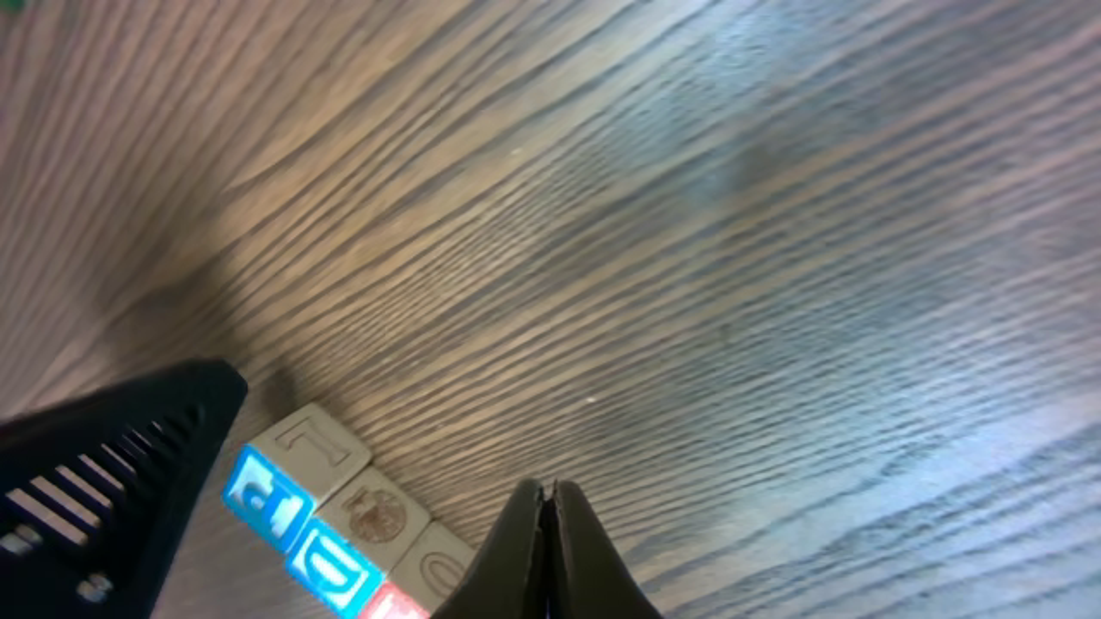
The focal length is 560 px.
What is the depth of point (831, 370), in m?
0.14
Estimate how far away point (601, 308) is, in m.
0.15
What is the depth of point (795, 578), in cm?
15.7
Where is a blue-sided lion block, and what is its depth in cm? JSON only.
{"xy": [300, 461], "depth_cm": 17.8}
